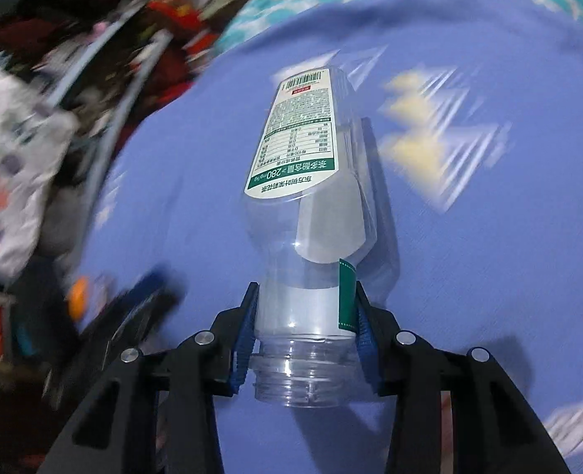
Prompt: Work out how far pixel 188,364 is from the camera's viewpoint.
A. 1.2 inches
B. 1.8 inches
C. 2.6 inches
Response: C

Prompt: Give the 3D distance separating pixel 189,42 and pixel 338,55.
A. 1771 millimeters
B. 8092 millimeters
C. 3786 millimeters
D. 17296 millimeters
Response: A

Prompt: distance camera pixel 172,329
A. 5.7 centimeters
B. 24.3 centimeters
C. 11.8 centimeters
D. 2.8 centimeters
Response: B

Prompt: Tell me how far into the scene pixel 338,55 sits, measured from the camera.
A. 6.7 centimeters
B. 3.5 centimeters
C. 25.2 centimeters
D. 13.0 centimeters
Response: C

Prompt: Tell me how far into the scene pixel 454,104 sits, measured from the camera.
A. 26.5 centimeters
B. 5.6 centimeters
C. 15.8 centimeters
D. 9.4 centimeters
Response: C

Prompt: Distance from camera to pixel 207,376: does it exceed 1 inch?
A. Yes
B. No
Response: A

